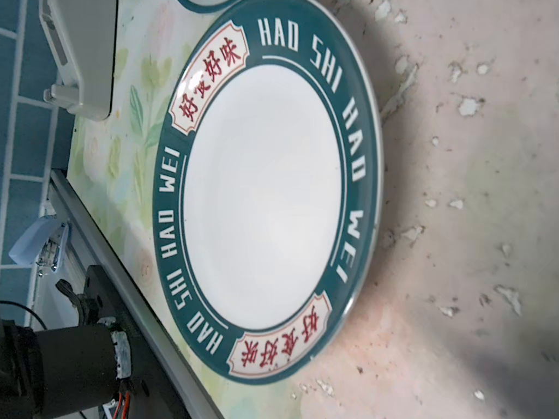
Question: Who's closer to the camera, point (112, 175) or point (50, 128)?
Answer: Point (112, 175).

Question: So how far away from us is point (200, 335) in this picture in mm?
Answer: 218 mm.

Question: Which of the two, point (79, 13) or point (558, 246), is further from the camera?
Answer: Point (79, 13).

Question: Let me know the depth of point (330, 108). (in mm)
Answer: 167 mm.

Question: how far away is point (490, 181) from the camera in this shot
(in mm)
Answer: 120 mm.

Question: Point (490, 181) and point (50, 128): distance in mm?
Answer: 537 mm.

